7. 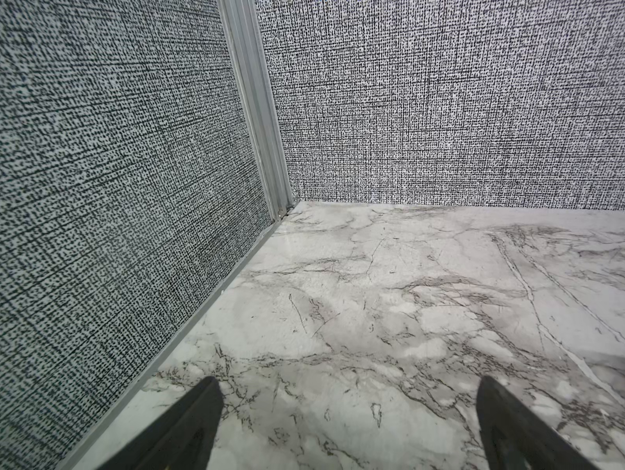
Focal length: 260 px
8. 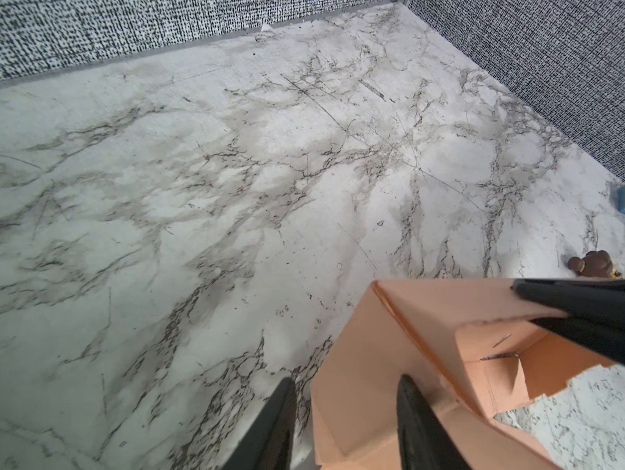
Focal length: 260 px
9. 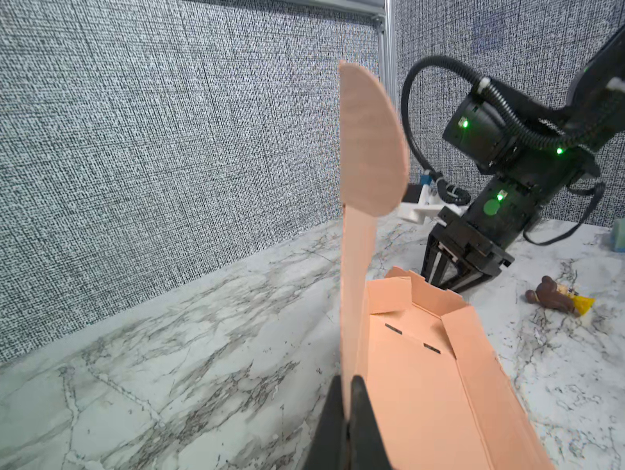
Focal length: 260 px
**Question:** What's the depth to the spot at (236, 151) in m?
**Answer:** 0.585 m

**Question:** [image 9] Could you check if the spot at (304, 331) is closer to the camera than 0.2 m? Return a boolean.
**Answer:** False

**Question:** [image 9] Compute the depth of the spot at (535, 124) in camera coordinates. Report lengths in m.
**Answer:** 0.217 m

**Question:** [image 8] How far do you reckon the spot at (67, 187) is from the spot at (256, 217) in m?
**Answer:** 0.129 m

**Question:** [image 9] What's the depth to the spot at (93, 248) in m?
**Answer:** 0.483 m

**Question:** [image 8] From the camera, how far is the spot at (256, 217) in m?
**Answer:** 0.226 m

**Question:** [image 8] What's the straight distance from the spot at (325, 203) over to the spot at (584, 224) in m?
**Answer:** 0.371 m

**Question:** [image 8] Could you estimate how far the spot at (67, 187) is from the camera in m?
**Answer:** 0.208 m

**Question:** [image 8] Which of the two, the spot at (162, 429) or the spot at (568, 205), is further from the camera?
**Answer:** The spot at (568, 205)

